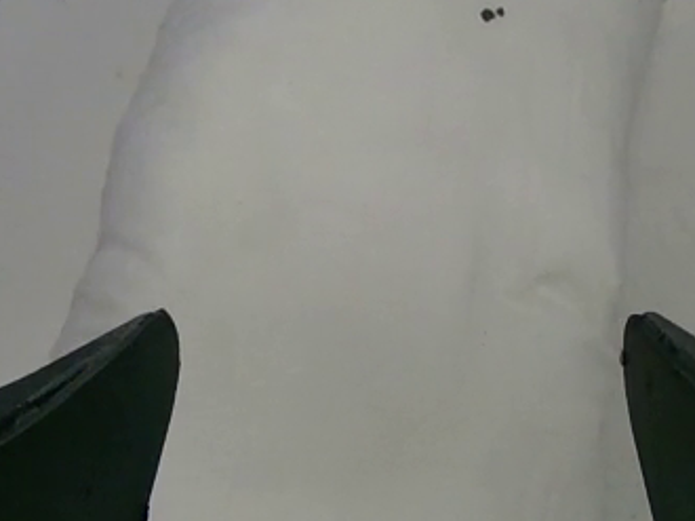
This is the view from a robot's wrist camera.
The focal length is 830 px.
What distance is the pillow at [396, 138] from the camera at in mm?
406 millimeters
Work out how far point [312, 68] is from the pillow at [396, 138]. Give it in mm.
56 millimeters
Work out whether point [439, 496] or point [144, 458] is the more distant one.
Point [439, 496]
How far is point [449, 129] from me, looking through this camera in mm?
414 millimeters
